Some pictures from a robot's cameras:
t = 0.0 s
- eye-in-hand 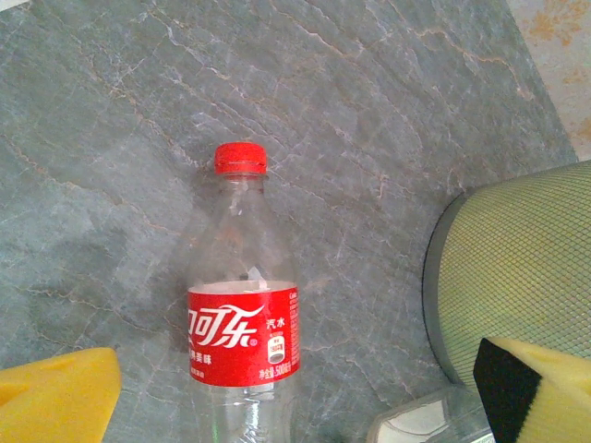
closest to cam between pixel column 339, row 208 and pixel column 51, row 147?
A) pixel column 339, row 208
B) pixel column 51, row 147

B

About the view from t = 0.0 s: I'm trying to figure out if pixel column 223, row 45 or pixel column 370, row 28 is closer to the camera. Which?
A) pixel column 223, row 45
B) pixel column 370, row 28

A

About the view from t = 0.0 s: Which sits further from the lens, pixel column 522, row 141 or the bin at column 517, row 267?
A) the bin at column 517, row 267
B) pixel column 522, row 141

B

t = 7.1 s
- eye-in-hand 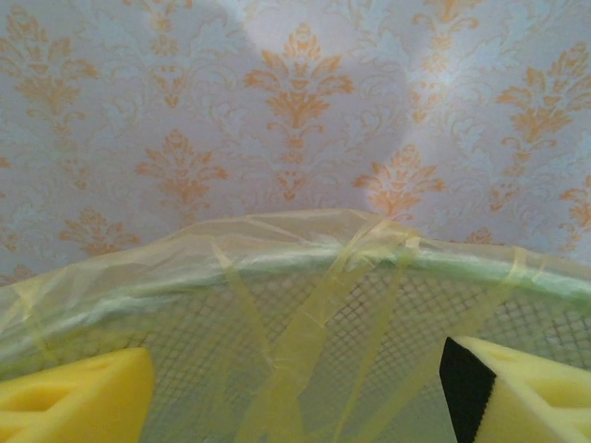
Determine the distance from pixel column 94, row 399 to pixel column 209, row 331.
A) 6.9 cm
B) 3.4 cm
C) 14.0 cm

B

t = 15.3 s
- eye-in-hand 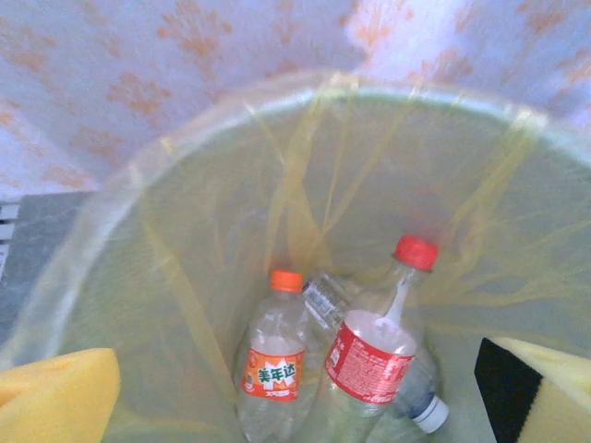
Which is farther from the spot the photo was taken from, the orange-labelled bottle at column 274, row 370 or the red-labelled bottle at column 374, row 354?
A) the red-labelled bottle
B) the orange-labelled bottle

B

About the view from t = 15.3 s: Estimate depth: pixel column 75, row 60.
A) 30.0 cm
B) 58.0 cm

A

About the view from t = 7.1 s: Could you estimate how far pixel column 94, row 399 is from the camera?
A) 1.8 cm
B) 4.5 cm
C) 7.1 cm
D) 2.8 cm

C

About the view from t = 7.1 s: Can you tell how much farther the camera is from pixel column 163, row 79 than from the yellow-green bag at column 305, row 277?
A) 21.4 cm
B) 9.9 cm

B

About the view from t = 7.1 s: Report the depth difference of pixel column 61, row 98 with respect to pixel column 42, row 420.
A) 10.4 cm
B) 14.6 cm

B

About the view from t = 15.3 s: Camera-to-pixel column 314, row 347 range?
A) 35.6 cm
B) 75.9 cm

A

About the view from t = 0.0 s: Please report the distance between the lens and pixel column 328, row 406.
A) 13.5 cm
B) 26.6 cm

B

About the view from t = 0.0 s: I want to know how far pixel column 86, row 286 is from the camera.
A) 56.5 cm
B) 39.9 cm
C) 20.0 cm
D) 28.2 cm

C

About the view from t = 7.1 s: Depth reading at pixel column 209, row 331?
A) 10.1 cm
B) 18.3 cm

A

